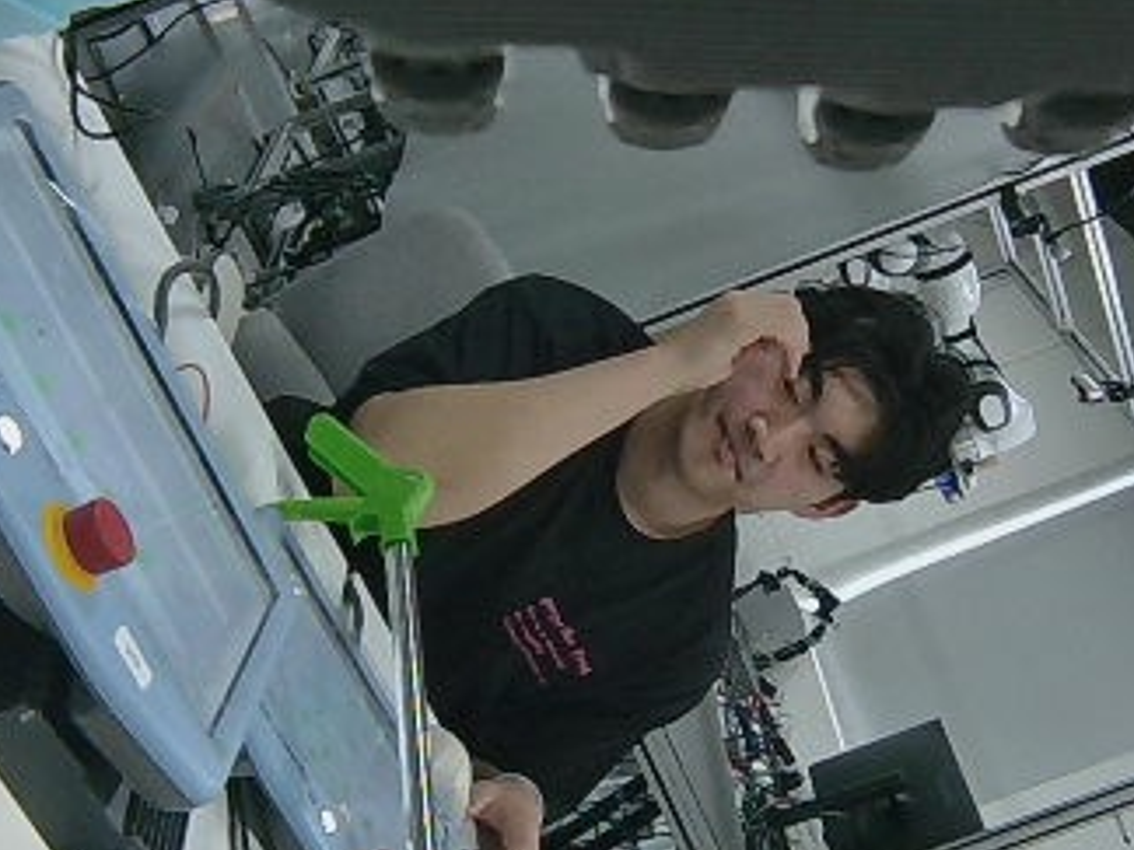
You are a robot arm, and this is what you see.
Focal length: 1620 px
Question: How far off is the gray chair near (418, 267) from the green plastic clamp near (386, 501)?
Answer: Looks like 619 millimetres.

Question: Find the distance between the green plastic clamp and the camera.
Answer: The camera is 1133 millimetres from the green plastic clamp.

